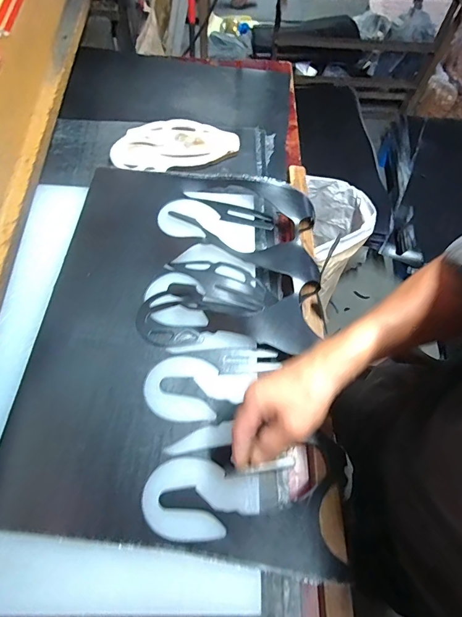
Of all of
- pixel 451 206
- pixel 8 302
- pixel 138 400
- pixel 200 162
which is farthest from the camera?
pixel 451 206

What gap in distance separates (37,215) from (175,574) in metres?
0.582

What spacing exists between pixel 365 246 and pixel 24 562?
4.771 feet

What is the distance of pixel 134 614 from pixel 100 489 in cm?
13.4

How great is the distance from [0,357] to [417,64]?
88.45 inches

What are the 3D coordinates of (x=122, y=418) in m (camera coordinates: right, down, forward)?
(-0.144, 0.145, 0.474)

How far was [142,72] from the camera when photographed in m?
0.821

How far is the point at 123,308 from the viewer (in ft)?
1.768

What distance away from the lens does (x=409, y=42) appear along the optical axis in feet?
5.813

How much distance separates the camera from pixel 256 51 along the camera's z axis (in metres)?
1.813

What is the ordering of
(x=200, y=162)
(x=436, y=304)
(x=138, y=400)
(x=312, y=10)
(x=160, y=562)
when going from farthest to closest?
1. (x=312, y=10)
2. (x=200, y=162)
3. (x=138, y=400)
4. (x=160, y=562)
5. (x=436, y=304)

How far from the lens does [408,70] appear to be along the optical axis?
6.079 ft

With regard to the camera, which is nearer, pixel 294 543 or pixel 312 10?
pixel 294 543

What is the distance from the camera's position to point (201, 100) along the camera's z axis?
78.9 centimetres

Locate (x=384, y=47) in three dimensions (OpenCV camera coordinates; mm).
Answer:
(764, -1296, 1782)

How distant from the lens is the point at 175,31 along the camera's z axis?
177.7 centimetres

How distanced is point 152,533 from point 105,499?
2.75 inches

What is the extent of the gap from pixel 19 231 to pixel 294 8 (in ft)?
8.327

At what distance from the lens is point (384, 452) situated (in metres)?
0.453

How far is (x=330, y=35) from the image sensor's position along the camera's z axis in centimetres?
182.4

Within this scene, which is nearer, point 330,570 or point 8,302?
point 330,570

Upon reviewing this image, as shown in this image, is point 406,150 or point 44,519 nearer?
point 44,519

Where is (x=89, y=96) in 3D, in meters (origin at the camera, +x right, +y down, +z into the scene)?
(-0.305, -0.457, 0.770)
